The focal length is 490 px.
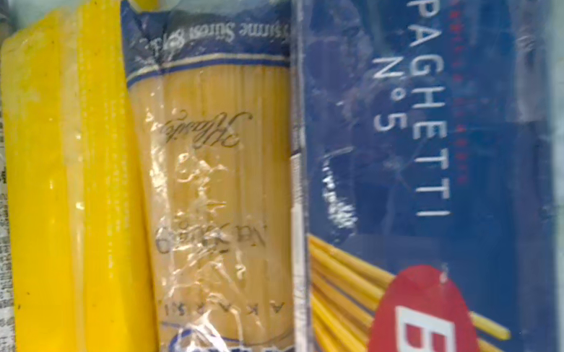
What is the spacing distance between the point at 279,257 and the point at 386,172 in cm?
3.9

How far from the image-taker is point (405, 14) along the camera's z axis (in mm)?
155

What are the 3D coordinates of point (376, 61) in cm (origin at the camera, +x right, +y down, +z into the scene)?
(2.5, -3.0, 15.4)

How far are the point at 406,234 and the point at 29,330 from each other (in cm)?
13.8

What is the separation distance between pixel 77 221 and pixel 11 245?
0.118 ft

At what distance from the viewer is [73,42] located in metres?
0.174

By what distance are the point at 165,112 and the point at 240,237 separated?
45mm

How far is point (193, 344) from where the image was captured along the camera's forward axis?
15.0 cm

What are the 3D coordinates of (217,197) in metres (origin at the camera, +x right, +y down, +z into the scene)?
(-0.021, 0.007, 0.153)

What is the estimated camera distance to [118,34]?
0.168 m

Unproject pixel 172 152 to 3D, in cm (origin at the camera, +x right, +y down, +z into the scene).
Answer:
(-3.6, -0.7, 15.4)

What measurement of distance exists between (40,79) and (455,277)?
0.511 ft

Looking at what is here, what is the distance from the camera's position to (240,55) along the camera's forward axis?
0.157 metres

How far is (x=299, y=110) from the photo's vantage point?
0.514 feet

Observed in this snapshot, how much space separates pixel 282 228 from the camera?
0.157 m

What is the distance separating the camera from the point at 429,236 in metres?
0.146

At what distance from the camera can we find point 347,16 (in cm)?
15.6
